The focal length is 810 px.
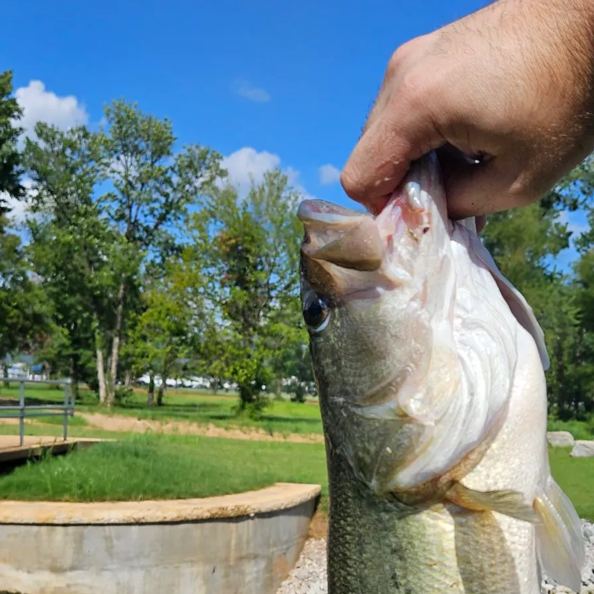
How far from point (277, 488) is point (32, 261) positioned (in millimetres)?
33686

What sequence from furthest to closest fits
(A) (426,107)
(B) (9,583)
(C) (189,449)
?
(C) (189,449) > (B) (9,583) > (A) (426,107)

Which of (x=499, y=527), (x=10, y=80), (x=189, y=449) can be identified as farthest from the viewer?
(x=10, y=80)

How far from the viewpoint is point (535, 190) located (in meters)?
1.78

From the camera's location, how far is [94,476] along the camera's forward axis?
1269 centimetres

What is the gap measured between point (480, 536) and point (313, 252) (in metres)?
0.82

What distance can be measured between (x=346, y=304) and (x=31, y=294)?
3843 cm

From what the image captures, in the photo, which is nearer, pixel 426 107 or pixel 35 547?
pixel 426 107

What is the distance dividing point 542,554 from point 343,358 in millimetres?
714

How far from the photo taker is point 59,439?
1626 cm

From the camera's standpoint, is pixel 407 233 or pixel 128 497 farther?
pixel 128 497

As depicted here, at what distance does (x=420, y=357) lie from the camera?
1.93 metres

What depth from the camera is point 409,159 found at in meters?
1.77

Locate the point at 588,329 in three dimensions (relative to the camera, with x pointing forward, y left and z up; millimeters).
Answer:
(43299, -16034, -1758)

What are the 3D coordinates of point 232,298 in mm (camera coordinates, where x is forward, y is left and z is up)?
(33763, 2639, -91)

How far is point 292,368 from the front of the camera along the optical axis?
7389cm

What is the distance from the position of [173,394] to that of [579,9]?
77.3 m

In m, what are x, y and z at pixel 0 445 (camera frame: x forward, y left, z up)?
(14.54, 5.22, -2.66)

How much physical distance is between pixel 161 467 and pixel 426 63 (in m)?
12.6

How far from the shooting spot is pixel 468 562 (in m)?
1.94

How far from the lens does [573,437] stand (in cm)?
3068

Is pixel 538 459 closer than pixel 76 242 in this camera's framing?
Yes

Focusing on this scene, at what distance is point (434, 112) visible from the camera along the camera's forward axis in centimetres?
164
